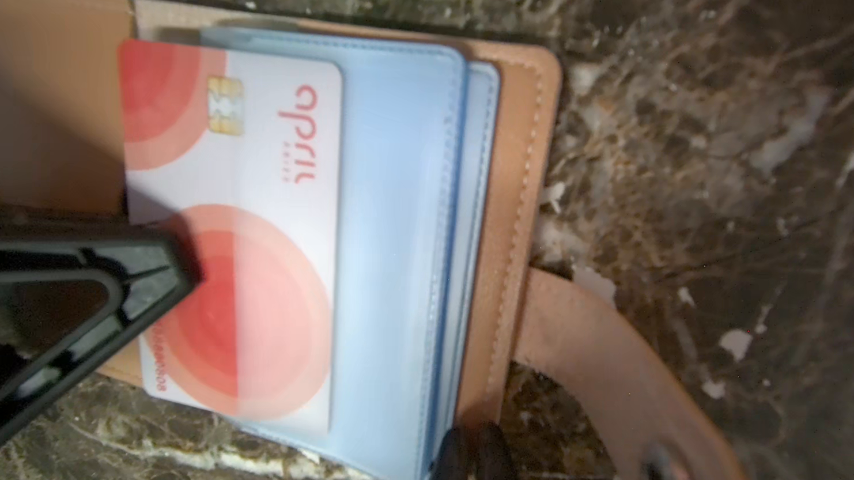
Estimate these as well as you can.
**In this camera frame, is the white credit card at (256, 226) above or below where the gripper is pointing, i.e. should it move up or down? Answer in a sentence.**
In the camera picture, the vertical way to aim at the white credit card at (256, 226) is up.

**please estimate depth for the white credit card at (256, 226)
Answer in a sentence.**
Measured from the camera, the white credit card at (256, 226) is 8.6 centimeters away.

**Determine whether the white credit card at (256, 226) is positioned to the right of the gripper in the frame.**
No

